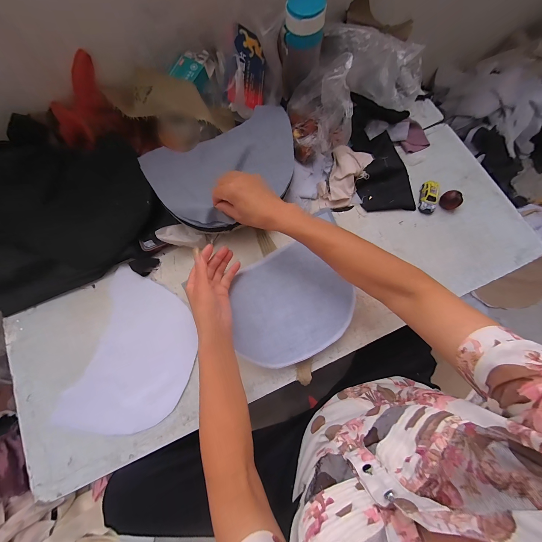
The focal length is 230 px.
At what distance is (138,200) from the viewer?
46.8 centimetres

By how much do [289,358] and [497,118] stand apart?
1162 millimetres

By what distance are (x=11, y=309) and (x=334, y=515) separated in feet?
1.99

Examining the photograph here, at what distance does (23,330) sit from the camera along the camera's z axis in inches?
17.32

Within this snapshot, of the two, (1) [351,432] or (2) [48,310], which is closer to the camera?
(1) [351,432]

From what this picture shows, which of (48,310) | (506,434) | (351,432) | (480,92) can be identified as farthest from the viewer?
(480,92)

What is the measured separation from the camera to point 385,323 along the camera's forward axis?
0.41 metres

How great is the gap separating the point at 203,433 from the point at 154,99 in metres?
0.56

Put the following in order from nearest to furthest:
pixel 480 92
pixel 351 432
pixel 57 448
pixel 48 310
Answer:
pixel 351 432 → pixel 57 448 → pixel 48 310 → pixel 480 92

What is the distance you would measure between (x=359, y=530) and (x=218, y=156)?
50.6 centimetres

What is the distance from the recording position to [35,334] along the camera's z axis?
44.1 centimetres

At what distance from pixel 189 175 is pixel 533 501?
1.716 feet

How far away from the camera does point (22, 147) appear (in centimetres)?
46.0

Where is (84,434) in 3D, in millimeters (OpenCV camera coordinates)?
(-313, 275, 393)

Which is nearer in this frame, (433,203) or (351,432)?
(351,432)

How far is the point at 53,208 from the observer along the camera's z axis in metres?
0.45

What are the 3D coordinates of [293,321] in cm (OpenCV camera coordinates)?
(3.8, 8.4, 38.8)

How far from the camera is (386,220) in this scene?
466 millimetres

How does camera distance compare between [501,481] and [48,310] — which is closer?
[501,481]

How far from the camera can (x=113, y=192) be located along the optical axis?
47.4cm

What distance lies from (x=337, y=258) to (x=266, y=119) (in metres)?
0.31

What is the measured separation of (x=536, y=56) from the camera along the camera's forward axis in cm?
90.7

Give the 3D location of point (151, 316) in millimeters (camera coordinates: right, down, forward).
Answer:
(-224, 86, 438)
